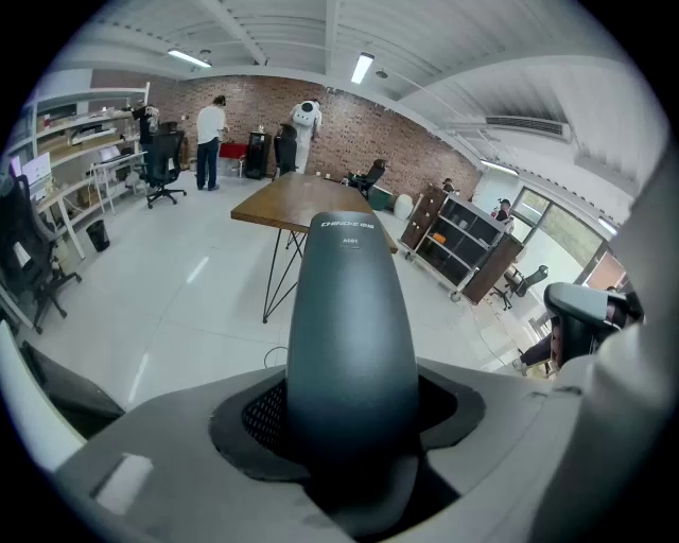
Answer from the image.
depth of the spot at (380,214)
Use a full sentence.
The camera sees the spot at (380,214) at a depth of 340.0 centimeters.
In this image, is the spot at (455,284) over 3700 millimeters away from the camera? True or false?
false
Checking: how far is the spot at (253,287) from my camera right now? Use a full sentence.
Looking through the camera, the spot at (253,287) is about 101.5 centimeters away.
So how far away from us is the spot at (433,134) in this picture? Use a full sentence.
Along the camera's viewing axis, the spot at (433,134) is 268.5 centimeters out.
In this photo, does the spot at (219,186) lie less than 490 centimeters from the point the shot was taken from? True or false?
true
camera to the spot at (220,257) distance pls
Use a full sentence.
In camera coordinates, the spot at (220,257) has a depth of 110.0 centimeters.
